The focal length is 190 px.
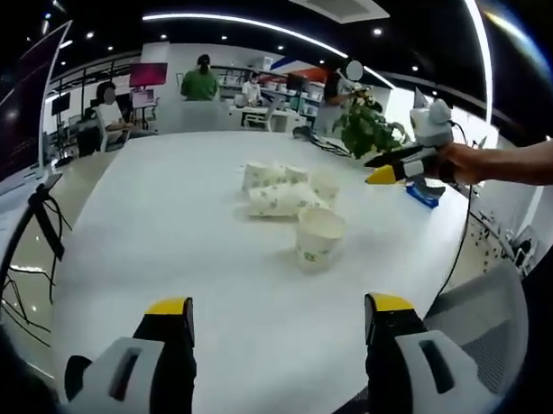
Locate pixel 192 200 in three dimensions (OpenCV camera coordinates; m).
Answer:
(-0.187, -0.015, 0.399)

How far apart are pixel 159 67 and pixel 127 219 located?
2.79 meters

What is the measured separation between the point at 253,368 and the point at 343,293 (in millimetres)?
170

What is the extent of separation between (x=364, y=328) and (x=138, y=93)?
3093 millimetres

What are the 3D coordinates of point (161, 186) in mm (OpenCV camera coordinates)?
(-297, -55, 432)

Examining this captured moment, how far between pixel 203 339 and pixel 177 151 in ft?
2.31

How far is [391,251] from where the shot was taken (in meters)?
0.36

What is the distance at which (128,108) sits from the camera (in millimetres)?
2070

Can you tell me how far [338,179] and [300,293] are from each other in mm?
497

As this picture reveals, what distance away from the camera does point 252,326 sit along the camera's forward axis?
7.71 inches

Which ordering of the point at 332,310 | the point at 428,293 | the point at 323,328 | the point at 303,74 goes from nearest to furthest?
the point at 323,328 → the point at 332,310 → the point at 428,293 → the point at 303,74

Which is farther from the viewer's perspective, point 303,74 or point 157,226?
point 303,74

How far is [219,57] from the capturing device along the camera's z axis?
356.8 cm

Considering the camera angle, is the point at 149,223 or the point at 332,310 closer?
the point at 332,310

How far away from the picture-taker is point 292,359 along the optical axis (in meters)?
0.17

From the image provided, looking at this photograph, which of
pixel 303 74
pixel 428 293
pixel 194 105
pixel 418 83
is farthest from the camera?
pixel 303 74

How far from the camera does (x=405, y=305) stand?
76 mm

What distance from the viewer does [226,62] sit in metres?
3.76

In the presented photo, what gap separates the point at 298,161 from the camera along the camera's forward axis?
0.77 metres

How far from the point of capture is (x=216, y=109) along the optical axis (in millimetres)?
2348

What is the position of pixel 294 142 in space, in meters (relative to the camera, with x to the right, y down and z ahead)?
(0.105, -0.379, 1.072)

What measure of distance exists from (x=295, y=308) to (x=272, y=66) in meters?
5.91

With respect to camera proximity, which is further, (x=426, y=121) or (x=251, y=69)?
(x=251, y=69)
